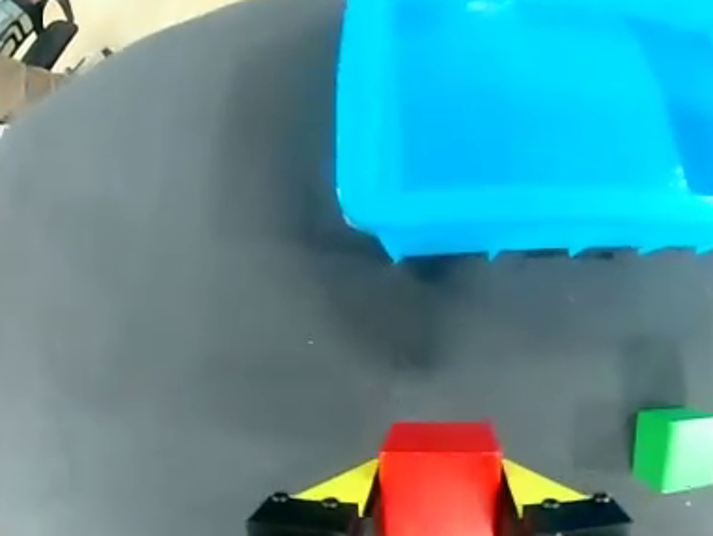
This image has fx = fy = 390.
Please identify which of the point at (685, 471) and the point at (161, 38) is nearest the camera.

The point at (685, 471)

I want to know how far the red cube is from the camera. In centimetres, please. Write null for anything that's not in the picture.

Approx. 9.1 cm

